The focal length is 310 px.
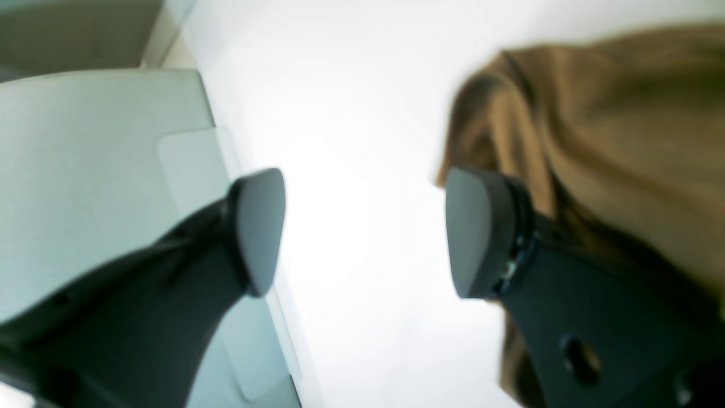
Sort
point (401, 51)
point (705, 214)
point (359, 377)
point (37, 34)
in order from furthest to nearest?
point (37, 34), point (359, 377), point (401, 51), point (705, 214)

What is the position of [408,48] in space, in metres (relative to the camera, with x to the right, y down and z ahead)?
(0.028, -0.112, 0.217)

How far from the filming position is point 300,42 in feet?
0.97

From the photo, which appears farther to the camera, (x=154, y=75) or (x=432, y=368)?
(x=154, y=75)

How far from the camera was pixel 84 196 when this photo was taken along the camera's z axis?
448 mm

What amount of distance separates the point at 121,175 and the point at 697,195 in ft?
2.06

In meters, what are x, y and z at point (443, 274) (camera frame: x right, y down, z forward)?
(0.061, 0.055, 0.250)

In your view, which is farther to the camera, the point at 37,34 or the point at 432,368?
the point at 37,34

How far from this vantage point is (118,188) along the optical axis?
18.64 inches

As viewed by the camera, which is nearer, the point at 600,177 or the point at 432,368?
the point at 600,177

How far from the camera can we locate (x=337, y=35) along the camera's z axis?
260 millimetres

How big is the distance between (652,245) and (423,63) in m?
0.17

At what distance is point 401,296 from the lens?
0.29 metres

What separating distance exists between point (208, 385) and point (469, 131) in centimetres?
65.0

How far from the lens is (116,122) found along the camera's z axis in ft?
1.54

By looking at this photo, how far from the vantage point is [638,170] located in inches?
5.18

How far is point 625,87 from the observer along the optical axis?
0.13 metres

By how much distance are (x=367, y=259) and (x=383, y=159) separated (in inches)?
4.29

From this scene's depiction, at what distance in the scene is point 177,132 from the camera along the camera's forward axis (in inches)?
20.34

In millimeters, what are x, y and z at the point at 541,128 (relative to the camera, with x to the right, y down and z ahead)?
(84, -38, 150)

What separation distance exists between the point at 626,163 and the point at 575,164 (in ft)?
0.06

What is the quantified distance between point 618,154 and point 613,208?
2.5 centimetres

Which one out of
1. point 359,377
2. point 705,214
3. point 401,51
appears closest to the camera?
point 705,214
